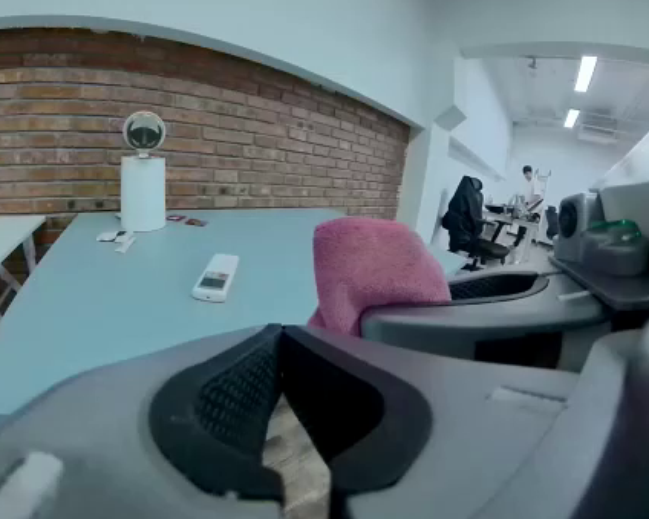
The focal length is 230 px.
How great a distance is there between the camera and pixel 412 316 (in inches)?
4.16

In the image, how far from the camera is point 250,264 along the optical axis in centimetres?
50.2

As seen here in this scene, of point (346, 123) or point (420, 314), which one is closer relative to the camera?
point (420, 314)

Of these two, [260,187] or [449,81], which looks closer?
[260,187]

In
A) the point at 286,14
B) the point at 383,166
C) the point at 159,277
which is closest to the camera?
the point at 159,277

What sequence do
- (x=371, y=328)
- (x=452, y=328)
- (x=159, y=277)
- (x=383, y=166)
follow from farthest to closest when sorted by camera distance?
(x=383, y=166) → (x=159, y=277) → (x=371, y=328) → (x=452, y=328)

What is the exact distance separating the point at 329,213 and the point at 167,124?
861mm

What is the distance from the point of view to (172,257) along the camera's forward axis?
1.475 ft

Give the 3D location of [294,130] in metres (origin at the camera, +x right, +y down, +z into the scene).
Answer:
(-0.130, -0.625, 1.007)

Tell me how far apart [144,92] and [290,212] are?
0.797m

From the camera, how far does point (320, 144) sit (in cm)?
114.8

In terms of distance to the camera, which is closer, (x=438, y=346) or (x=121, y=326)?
(x=438, y=346)

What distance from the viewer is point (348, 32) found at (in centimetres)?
83.7

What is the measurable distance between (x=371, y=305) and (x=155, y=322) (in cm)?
31.0

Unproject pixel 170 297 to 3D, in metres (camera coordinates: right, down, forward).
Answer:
(-0.249, 0.074, 0.334)

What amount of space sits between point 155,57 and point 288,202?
2.903ft

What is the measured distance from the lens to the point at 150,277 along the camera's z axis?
0.362m

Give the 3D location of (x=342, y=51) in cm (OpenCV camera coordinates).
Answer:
(13.4, -99.8, 86.0)

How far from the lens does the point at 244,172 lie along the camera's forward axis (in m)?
0.919

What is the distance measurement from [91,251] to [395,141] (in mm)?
1872

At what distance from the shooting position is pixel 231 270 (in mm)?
422

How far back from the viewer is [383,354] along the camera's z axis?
0.088 metres

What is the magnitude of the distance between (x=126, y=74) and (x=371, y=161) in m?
1.446
